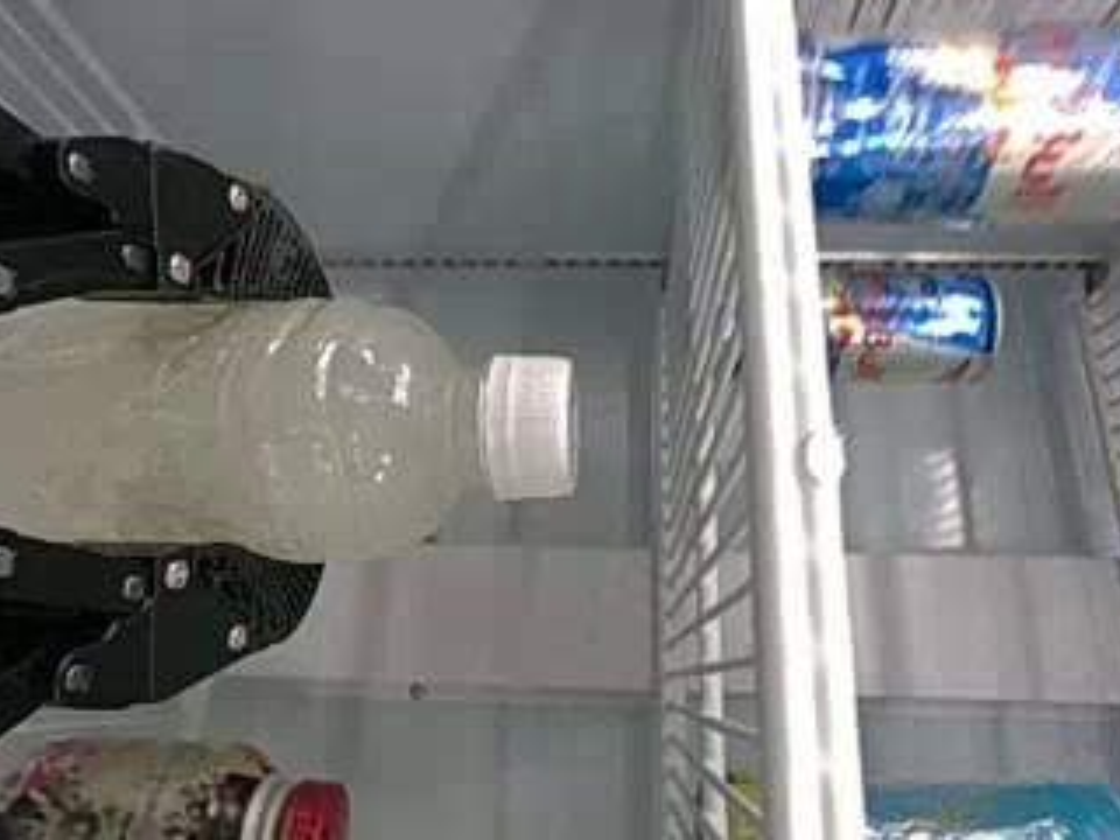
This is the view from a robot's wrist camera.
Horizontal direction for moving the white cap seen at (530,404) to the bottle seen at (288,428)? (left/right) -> left
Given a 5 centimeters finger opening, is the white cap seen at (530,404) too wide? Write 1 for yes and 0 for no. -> 0
